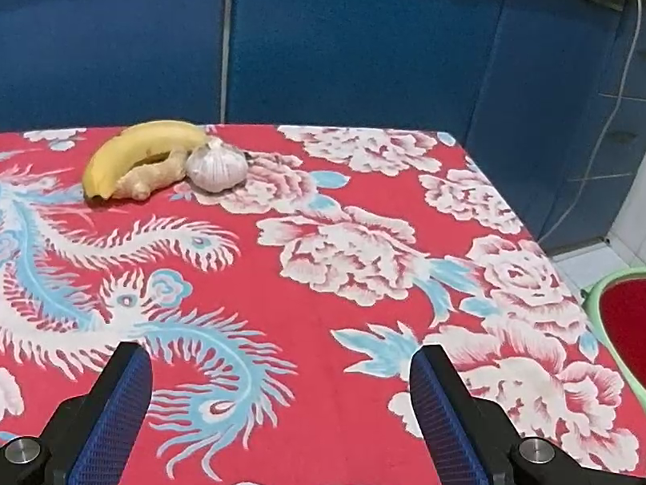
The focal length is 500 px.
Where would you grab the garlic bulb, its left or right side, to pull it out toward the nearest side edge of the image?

left

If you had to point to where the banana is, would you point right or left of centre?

left

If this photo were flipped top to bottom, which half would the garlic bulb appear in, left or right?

left

